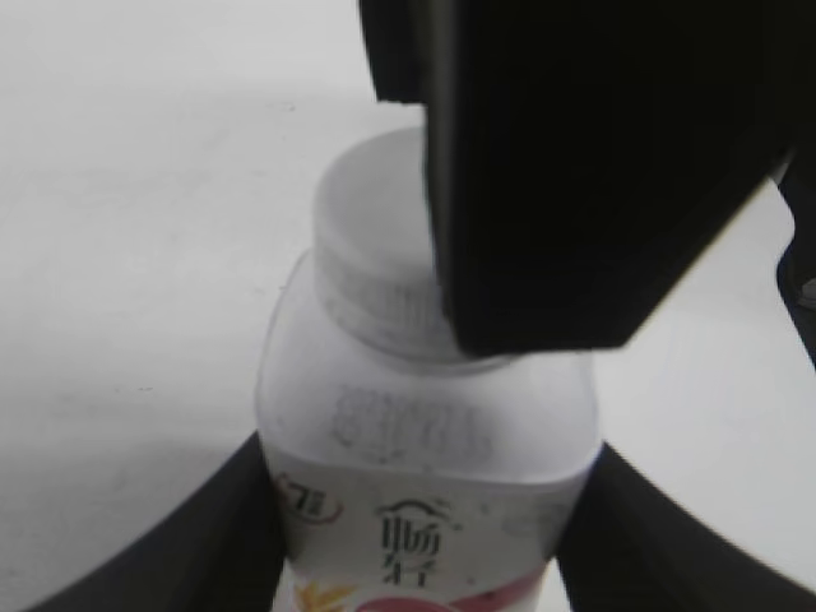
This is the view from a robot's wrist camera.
need the TCP aimed at the shoulder at <411, 427>, camera frame up or down? -> up
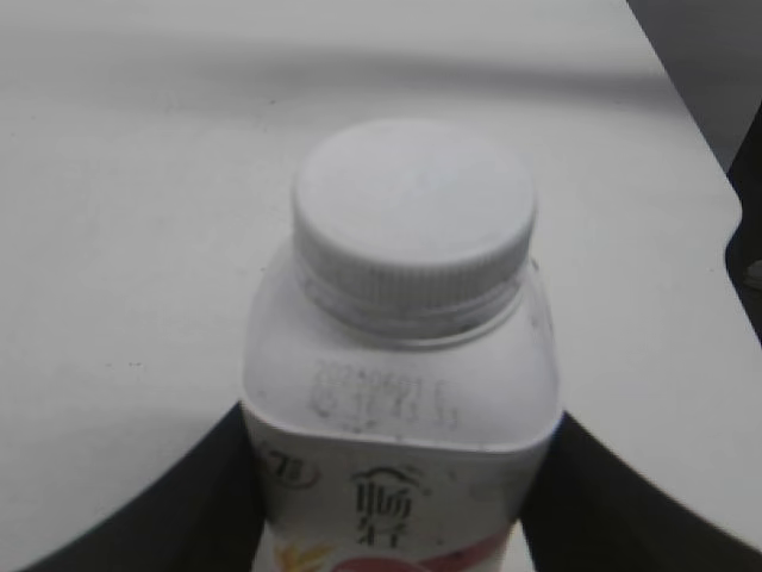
need the TCP aimed at the bottle at <399, 430>, camera frame up or down? -> up
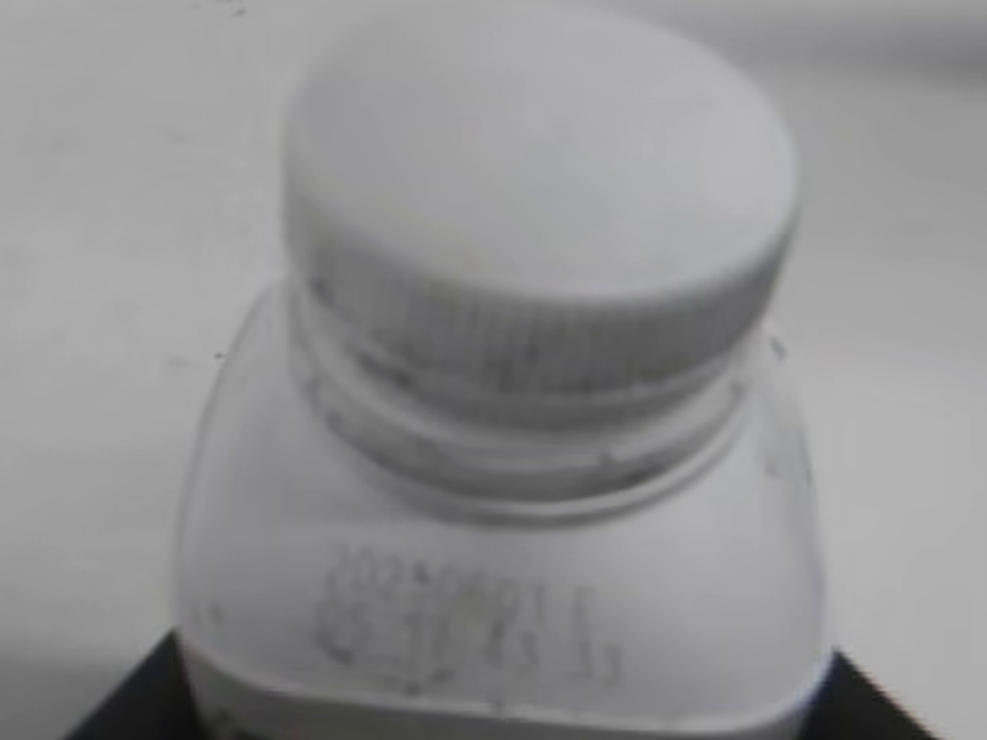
need the TCP aimed at the bottle at <502, 611>, camera frame up or down? -> up
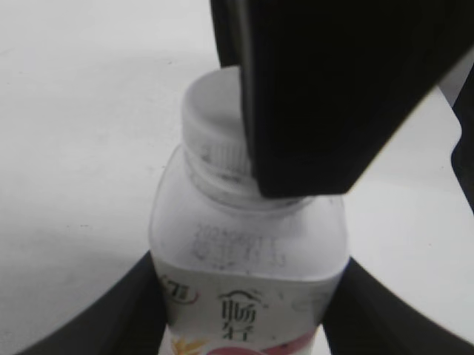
need the TCP aimed at the cap at <211, 111>, camera frame up or down? -> up
